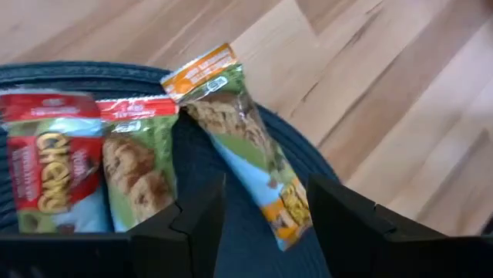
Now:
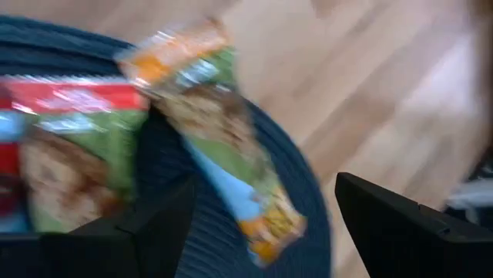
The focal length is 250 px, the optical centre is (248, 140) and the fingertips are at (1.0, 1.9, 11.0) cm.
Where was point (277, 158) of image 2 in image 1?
[292, 153]
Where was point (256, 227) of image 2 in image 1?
[279, 212]
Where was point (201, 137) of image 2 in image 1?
[223, 133]
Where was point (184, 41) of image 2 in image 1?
[206, 63]
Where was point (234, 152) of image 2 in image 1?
[253, 147]
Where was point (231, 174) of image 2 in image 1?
[250, 164]
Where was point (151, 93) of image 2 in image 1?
[184, 103]
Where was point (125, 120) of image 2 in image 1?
[167, 124]
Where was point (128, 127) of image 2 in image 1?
[168, 128]
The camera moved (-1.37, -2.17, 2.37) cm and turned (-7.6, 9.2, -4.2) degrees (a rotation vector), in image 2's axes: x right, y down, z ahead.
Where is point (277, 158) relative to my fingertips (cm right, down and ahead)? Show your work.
In image 1: (292, 153)
Lens distortion: small
Corrected for the turn = (292, 153) rotated by (7.6, -9.2, 4.2) degrees = (252, 121)
Shift in y = 121 − 158 = -37 px
Pixels from centre = 121 − 140 = -19 px
Depth = (focal length × move down − pixels from centre × move ahead) / shift = (250 × (-2.17) − (-19) × 2.37) / (-37) = (-542.5 − (-45.03)) / (-37) = -497.47 / (-37) = 13.4 cm
Right of the camera = (x − centre x) × depth / focal length = (277 − 248) × 13.4 / 250 = 1.6 cm
Down from the camera = (y − centre y) × depth / focal length = (158 − 140) × 13.4 / 250 = 1.0 cm
Offset = (right, down, depth) − fingertips = (1.6, 1.0, 13.4) − (1.0, 1.9, 11.0) = (0.6, -0.9, 2.4) cm
If I closed now, would that point be between the fingertips? no
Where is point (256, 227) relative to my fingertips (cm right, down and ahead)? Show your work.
In image 1: (279, 212)
Lens distortion: small
Corrected for the turn = (279, 212) rotated by (7.6, -9.2, 4.2) degrees = (234, 177)
Shift in y = 177 − 227 = -50 px
Pixels from centre = 177 − 140 = 37 px
Depth = (focal length × move down − pixels from centre × move ahead) / shift = (250 × (-2.17) − 37 × 2.37) / (-50) = (-542.5 − 87.69) / (-50) = -630.19 / (-50) = 12.6 cm
Right of the camera = (x − centre x) × depth / focal length = (256 − 248) × 12.6 / 250 = 0.4 cm
Down from the camera = (y − centre y) × depth / focal length = (227 − 140) × 12.6 / 250 = 4.4 cm
Offset = (right, down, depth) − fingertips = (0.4, 4.4, 12.6) − (1.0, 1.9, 11.0) = (-0.6, 2.5, 1.6) cm
If I closed now, would that point be between the fingertips? no
